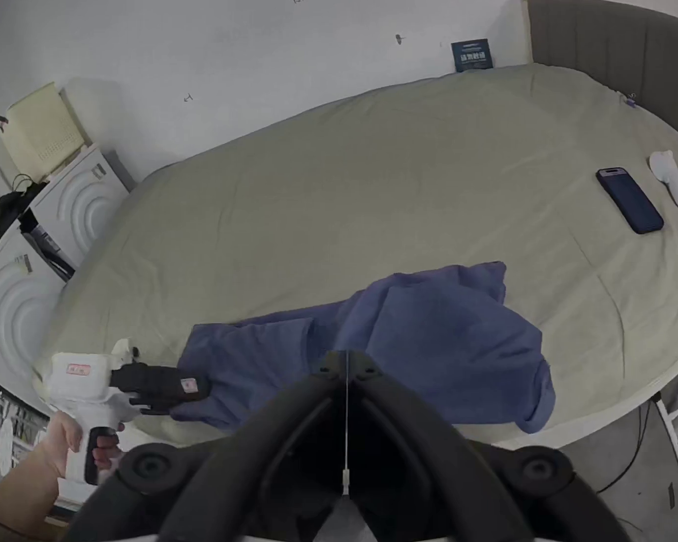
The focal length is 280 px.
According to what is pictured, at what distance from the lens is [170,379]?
0.286 meters

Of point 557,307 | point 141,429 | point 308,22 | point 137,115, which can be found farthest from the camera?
point 137,115

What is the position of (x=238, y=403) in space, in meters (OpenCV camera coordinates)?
(-0.115, 0.154, 0.290)

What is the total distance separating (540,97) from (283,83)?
97.9cm

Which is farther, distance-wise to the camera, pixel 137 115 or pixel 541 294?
pixel 137 115

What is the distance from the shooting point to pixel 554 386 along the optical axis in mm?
212

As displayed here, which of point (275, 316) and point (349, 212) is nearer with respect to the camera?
point (275, 316)

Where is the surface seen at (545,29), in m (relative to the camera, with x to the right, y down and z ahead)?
(0.778, -0.868, 0.566)

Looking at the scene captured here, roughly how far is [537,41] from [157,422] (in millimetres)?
1574

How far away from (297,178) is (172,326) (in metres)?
0.409

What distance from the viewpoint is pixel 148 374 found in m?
0.275

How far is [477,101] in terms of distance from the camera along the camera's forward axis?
0.615 metres

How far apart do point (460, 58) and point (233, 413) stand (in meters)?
1.357

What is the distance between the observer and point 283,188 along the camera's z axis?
0.601 m

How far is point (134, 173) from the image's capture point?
4.210 feet

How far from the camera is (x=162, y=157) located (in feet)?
4.009

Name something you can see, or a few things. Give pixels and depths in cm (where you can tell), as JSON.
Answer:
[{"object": "grey headboard", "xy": [669, 68]}, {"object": "shirt", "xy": [440, 339], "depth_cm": 23.4}]

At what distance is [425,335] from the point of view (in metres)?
0.241
